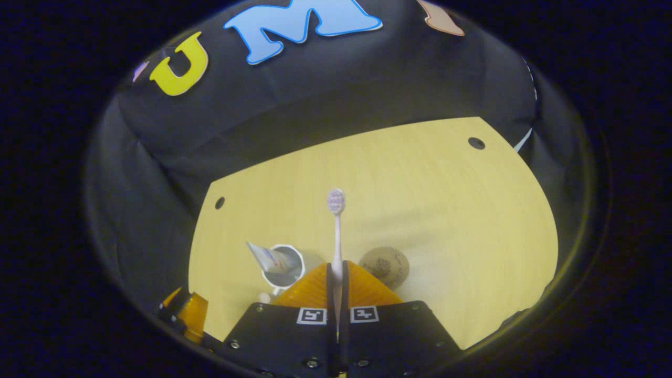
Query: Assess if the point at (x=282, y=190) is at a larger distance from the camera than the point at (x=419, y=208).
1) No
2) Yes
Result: 2)
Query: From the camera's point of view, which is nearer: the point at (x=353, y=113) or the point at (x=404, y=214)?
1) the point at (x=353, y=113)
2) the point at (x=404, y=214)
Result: 2)
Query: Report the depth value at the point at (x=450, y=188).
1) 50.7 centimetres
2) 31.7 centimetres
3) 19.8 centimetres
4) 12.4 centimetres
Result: 2)
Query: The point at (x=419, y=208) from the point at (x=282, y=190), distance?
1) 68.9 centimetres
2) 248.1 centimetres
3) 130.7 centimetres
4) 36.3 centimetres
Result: 4)
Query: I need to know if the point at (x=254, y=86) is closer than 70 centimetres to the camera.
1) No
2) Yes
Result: 2)
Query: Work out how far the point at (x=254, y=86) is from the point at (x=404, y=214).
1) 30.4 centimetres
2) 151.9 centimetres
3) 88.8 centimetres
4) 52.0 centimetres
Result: 4)
